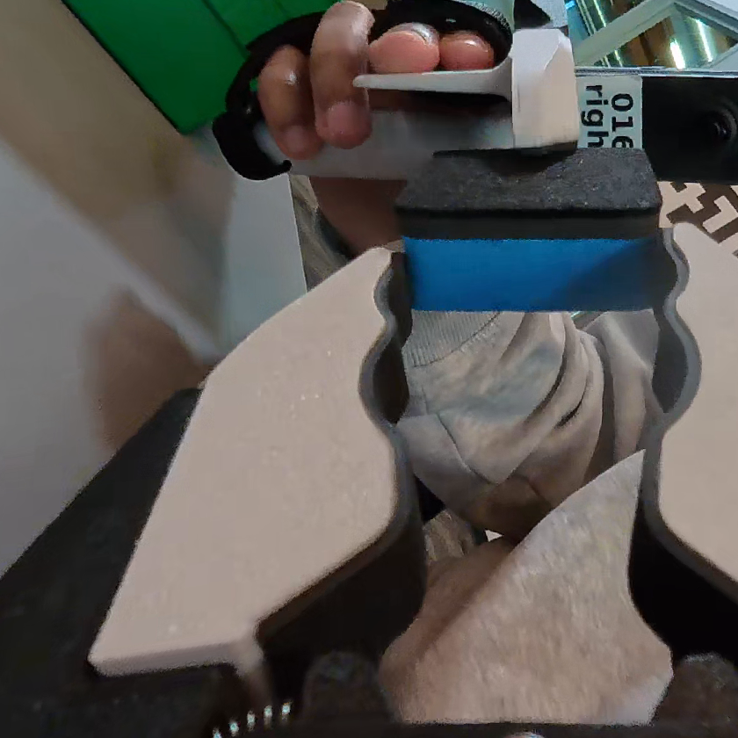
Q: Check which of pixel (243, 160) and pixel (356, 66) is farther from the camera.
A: Pixel (243, 160) is the farther one.
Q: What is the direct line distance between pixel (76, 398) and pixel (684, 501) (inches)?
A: Close to 6.3 inches.
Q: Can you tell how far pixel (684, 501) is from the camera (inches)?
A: The camera is 2.8 inches from pixel (684, 501).
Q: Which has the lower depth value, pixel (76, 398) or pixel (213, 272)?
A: Pretty sure it's pixel (76, 398).
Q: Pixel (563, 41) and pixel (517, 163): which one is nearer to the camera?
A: Pixel (517, 163), it seems.
